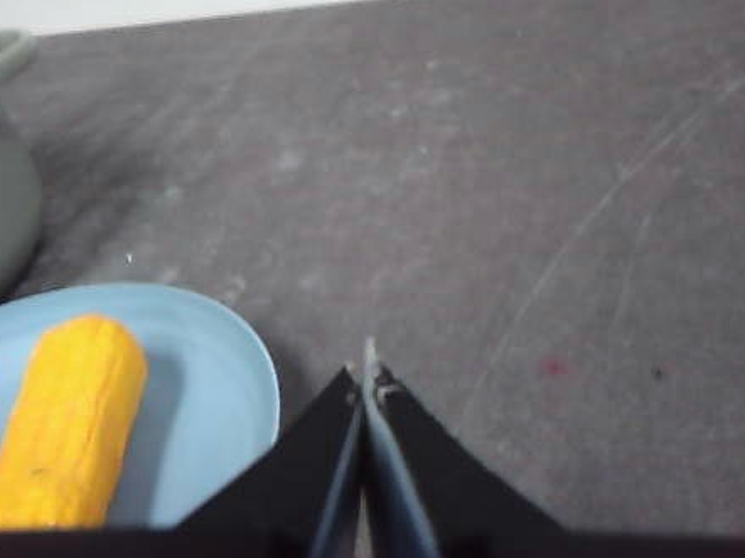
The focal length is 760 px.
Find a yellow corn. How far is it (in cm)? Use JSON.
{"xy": [54, 476], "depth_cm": 23.9}
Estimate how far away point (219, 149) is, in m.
0.520
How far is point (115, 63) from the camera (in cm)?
71.5
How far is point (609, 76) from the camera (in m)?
0.517
